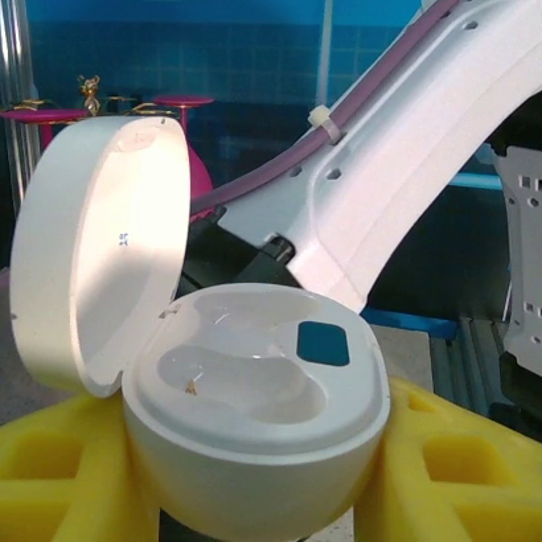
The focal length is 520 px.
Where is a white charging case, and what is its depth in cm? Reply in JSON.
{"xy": [255, 423], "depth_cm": 6.3}
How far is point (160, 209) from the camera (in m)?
0.100
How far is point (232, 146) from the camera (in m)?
0.787
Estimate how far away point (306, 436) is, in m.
0.062
